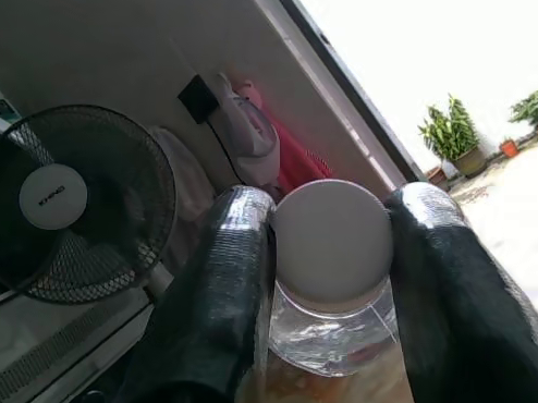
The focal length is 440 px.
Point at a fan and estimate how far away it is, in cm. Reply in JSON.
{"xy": [57, 204], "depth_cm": 67.7}
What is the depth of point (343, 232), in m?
0.093
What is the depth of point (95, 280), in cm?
76.9
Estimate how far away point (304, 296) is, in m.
0.091
